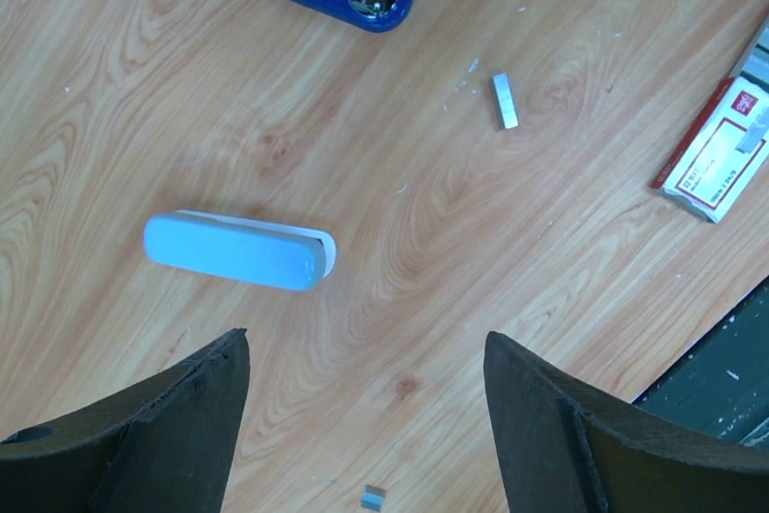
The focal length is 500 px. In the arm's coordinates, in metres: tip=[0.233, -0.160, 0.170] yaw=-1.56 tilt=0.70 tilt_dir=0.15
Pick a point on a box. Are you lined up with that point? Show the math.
Box: pixel (749, 112)
Where the gripper would land if lowered straight down: (397, 259)
Error right in the image ≈ 0.185 m
Error up in the image ≈ 0.086 m
Image right, in the arm's axes = (cos(yaw), sin(yaw)) = (cos(-1.56), sin(-1.56)) = (0.011, -1.000)
Image up, in the arm's axes = (-sin(yaw), cos(yaw)) = (1.000, 0.011)
Move = error right × image right + error up × image up = 0.185 × (0.011, -1.000) + 0.086 × (1.000, 0.011) = (0.088, -0.184) m
New position = tip + move = (0.233, -0.160) + (0.088, -0.184) = (0.321, -0.344) m
Distance to move = √(0.088² + (-0.184)²) = 0.204 m
Lined up (within 0.02 m)? 0.204 ≥ 0.02, so no
